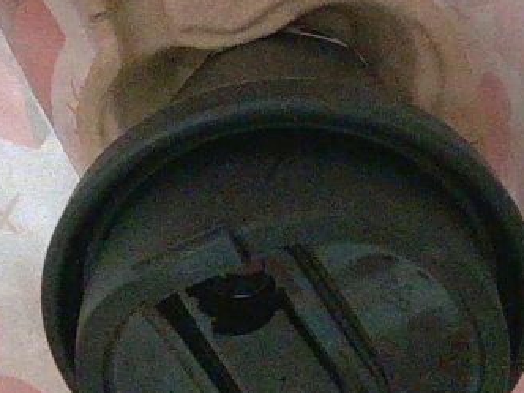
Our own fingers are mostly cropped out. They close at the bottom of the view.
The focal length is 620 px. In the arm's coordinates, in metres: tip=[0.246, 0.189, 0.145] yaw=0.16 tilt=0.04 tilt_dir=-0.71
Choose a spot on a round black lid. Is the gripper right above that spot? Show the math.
Round black lid: pixel (292, 322)
Going straight down, the gripper lands at: (273, 362)
Gap right in the picture ≈ 0.002 m
Gap up in the picture ≈ 0.007 m
Picture right, in the arm's axes = (cos(yaw), sin(yaw)) = (cos(0.16), sin(0.16)) = (0.987, 0.159)
Picture up, in the arm's axes = (-sin(yaw), cos(yaw)) = (-0.159, 0.987)
Move = gap right × picture right + gap up × picture up = 0.002 × (0.987, 0.159) + 0.007 × (-0.159, 0.987) = (0.001, 0.007) m
Goal = tip + move = (0.246, 0.189) + (0.001, 0.007) = (0.247, 0.196) m
Distance to move = √(0.001² + 0.007²) = 0.007 m
Lined up (within 0.02 m)? 0.007 < 0.02, so yes
